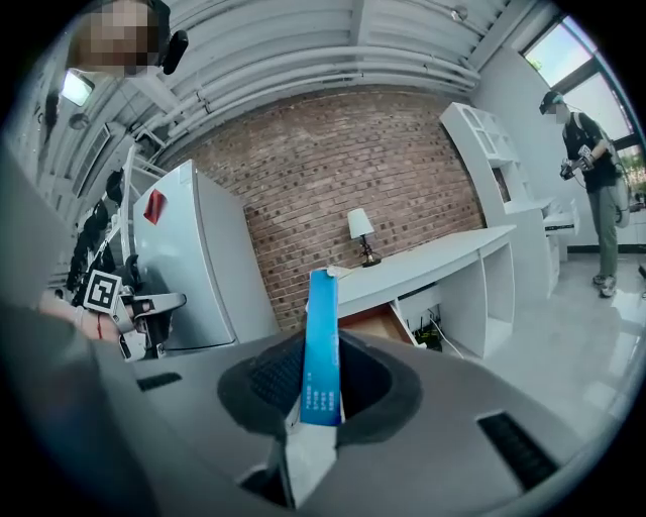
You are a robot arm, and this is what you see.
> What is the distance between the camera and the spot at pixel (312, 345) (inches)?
3.7
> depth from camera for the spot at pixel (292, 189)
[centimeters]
109.7
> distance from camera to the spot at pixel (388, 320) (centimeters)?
63.1
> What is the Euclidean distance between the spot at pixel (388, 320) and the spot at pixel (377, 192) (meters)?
0.923
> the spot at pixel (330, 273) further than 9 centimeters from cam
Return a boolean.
true
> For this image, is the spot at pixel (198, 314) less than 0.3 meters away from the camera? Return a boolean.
false
